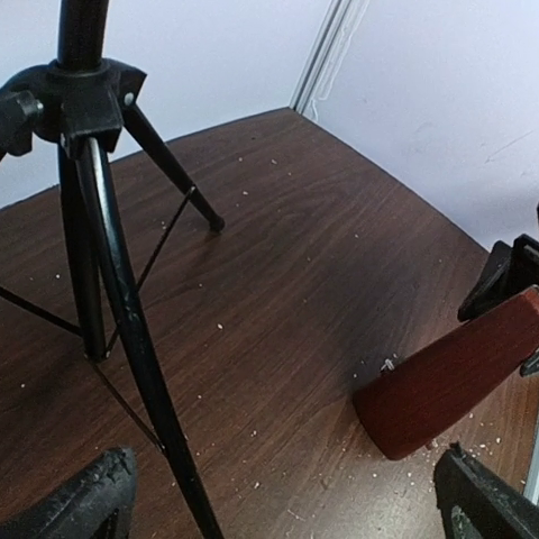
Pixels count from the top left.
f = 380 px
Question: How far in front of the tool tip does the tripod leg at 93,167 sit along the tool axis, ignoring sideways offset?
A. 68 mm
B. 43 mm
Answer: A

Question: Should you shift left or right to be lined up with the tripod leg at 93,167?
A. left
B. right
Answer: A

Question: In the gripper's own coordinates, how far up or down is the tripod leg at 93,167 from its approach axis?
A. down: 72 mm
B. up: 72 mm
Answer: B

